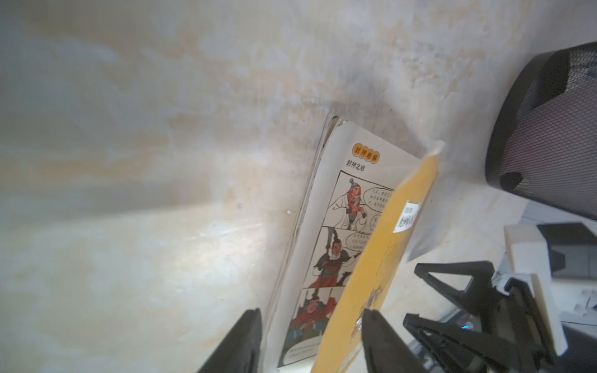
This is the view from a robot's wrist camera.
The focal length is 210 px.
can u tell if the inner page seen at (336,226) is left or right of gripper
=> Right
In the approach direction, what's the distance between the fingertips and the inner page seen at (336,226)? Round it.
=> Roughly 9 cm
